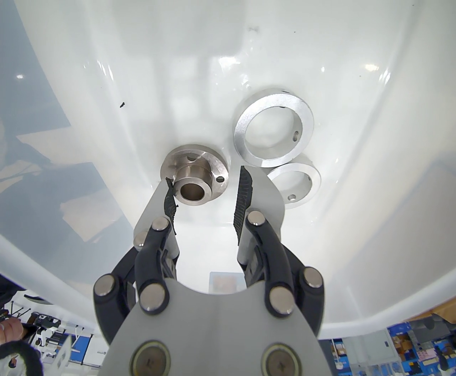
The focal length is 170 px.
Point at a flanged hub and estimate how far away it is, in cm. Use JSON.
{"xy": [193, 179], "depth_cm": 11.7}
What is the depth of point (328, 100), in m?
0.107
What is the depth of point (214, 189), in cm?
13.3
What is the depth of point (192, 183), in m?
0.119
